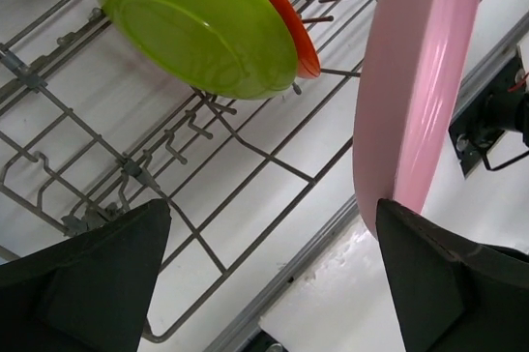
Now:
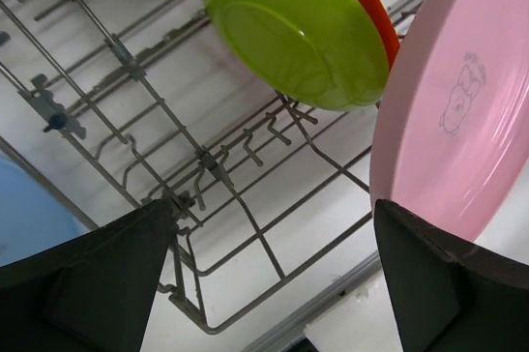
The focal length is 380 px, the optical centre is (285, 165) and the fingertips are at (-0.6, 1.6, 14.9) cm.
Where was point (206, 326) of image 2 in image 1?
[151, 335]
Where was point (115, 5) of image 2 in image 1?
out of view
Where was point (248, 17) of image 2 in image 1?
[149, 14]
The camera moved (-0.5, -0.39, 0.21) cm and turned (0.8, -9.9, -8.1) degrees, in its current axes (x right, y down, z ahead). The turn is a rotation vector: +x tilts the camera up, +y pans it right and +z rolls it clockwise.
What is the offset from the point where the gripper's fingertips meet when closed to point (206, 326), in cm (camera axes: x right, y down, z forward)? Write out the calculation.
Same point in image 1: (151, 335)
Lens distortion: small
Corrected for the turn = (151, 335) rotated by (-0.8, 9.9, 8.1) degrees = (199, 318)
Parallax in y = 318 − 326 = -8 px, too small to triangulate
Depth by eye ≈ 25.3 cm
Right of the camera = (x − centre x) × depth / focal length = (206 − 285) × 25.3 / 380 = -5.3 cm
Down from the camera = (y − centre y) × depth / focal length = (326 − 165) × 25.3 / 380 = 10.7 cm
From the fingertips = (right, down, depth) − fingertips = (-5.3, 10.7, 25.3) − (-0.6, 1.6, 14.9) = (-4.7, 9.1, 10.4) cm
Between the fingers? no
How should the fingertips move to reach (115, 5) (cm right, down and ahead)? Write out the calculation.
Same point in image 1: out of view, so can't triangulate
Depth by eye ≈ 30.5 cm
Right of the camera ≈ -13.8 cm
Down from the camera ≈ -13.1 cm
From the fingertips = (right, down, depth) − fingertips = (-13.8, -13.1, 30.5) − (-0.6, 1.6, 14.9) = (-13.2, -14.7, 15.6) cm
Between the fingers? no
